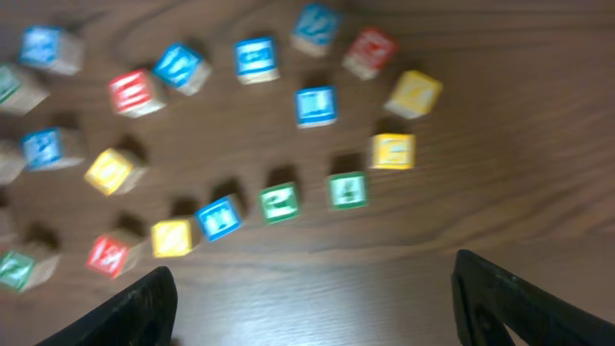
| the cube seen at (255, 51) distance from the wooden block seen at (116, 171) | 16.5 centimetres. |
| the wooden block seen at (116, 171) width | 4.1 centimetres. |
